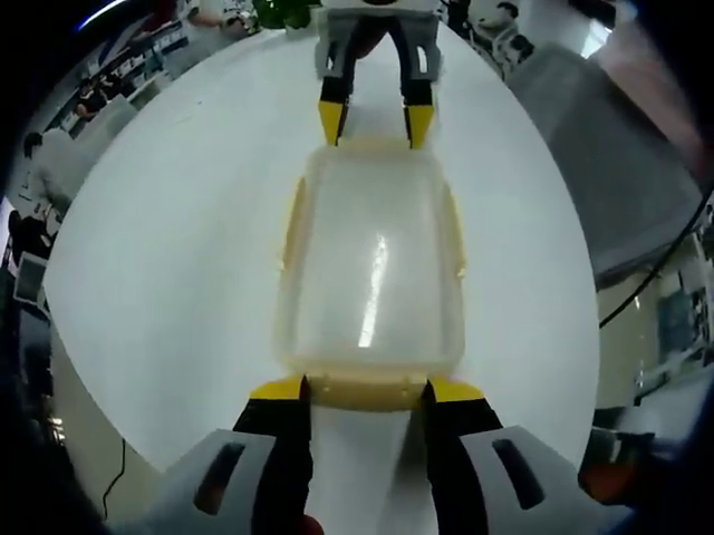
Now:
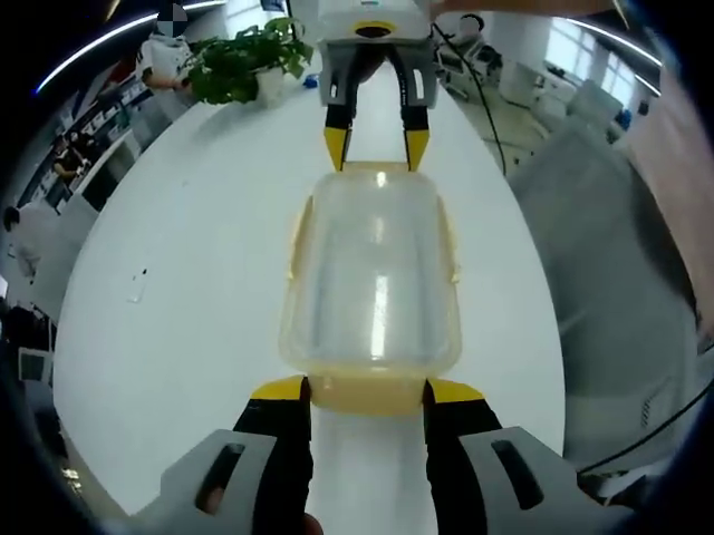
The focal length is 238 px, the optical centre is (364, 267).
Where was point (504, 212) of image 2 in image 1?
[497, 88]
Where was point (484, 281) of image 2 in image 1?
[478, 101]
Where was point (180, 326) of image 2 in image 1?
[230, 112]
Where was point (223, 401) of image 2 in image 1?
[256, 134]
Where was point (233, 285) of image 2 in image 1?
[288, 88]
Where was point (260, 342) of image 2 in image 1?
[305, 103]
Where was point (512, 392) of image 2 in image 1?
[511, 153]
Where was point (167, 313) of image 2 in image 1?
[219, 112]
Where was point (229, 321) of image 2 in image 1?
[280, 100]
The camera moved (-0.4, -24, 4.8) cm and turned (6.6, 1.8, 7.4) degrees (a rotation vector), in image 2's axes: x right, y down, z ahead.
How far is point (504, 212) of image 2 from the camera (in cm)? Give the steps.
Same point in image 1: (497, 88)
Lens distortion: too large to triangulate
Estimated depth ≈ 27.9 cm
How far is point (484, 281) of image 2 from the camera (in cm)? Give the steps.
Same point in image 1: (478, 101)
Lens distortion: too large to triangulate
Estimated depth ≈ 23.1 cm
